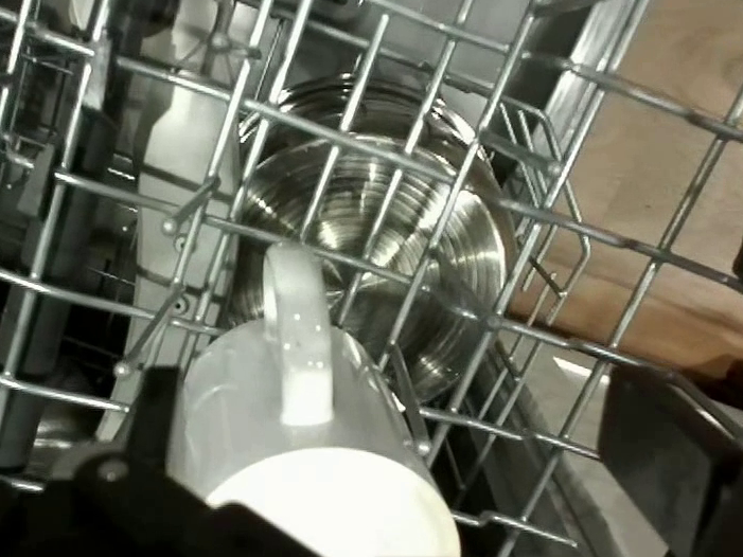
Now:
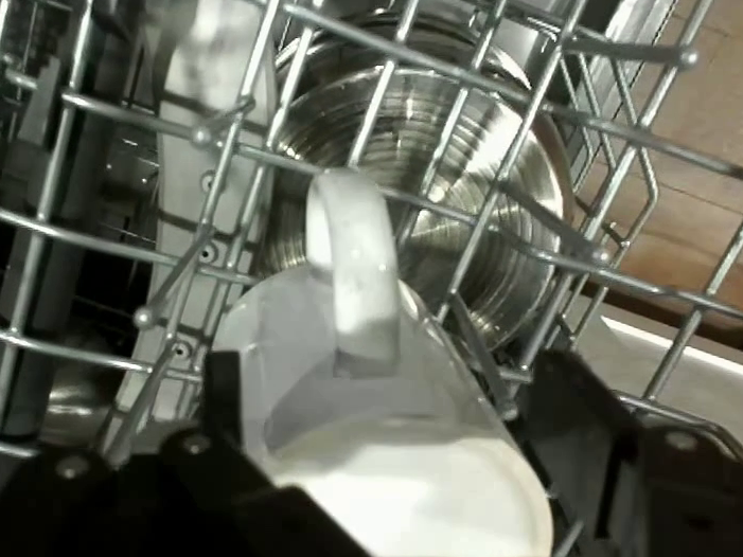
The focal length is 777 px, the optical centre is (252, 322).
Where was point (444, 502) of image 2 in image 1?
[369, 524]
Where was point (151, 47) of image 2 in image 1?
[132, 126]
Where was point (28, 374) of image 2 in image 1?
[18, 411]
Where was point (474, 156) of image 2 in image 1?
[425, 213]
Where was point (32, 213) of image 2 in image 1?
[26, 272]
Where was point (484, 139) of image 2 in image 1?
[434, 199]
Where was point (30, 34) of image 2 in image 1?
[20, 89]
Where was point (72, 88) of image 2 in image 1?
[64, 168]
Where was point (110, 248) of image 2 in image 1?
[93, 303]
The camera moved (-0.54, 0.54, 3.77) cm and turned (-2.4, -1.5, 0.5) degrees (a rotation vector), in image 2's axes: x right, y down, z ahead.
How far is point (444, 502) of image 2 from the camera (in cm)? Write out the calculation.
Match in image 1: (369, 524)
Lens distortion: small
Corrected for the turn = (369, 524) rotated by (2.4, 1.5, -0.5) degrees = (390, 489)
Shift in x = 390 − 444 = -54 px
Pixels from centre = 390 − 252 = 138 px
Depth = (focal length × move right − pixels from centre × move ahead) ÷ shift = (777 × (-0.54) − 138 × 3.77) ÷ (-54) = (-419.58 − 520.26) ÷ (-54) = -939.84 ÷ (-54) = 17.4 cm
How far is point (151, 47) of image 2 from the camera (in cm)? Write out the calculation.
Match in image 1: (132, 126)
Lens distortion: small
Corrected for the turn = (132, 126) rotated by (2.4, 1.5, -0.5) degrees = (150, 93)
Shift in y = 93 − 47 = 46 px
Pixels from centre = 93 − 322 = -229 px
Depth = (focal length × move down − pixels from centre × move ahead) ÷ shift = (777 × 0.54 − (-229) × 3.77) ÷ 46 = (419.58 − (-863.33)) ÷ 46 = 1282.91 ÷ 46 = 27.9 cm
